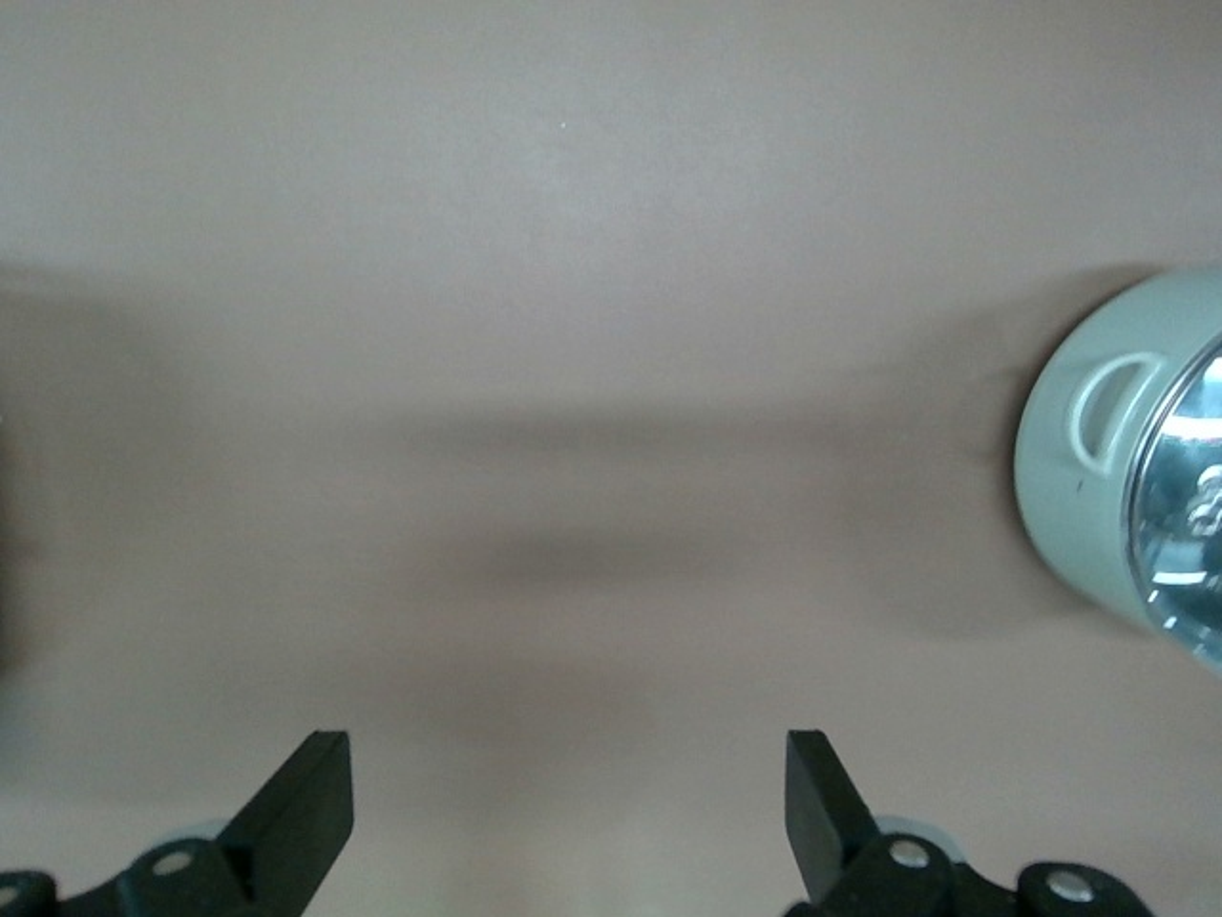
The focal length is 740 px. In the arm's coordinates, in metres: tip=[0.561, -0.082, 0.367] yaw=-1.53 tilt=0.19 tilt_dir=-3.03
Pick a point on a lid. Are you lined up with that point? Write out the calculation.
Lid: pixel (1177, 482)
Where the gripper would land: (593, 409)
Offset right in the picture ≈ 0.329 m
Offset up in the picture ≈ -0.023 m
Picture right, in the arm's axes = (cos(yaw), sin(yaw)) = (cos(-1.53), sin(-1.53)) = (0.041, -0.999)
Picture up, in the arm's axes = (-sin(yaw), cos(yaw)) = (0.999, 0.041)
Move = offset right × picture right + offset up × picture up = 0.329 × (0.041, -0.999) + (-0.023) × (0.999, 0.041) = (-0.009, -0.330) m
New position = tip + move = (0.561, -0.082) + (-0.009, -0.330) = (0.552, -0.412) m
Length of the move = √((-0.009)² + (-0.330)²) = 0.330 m
Lined up (within 0.02 m)? 0.330 ≥ 0.02, so no
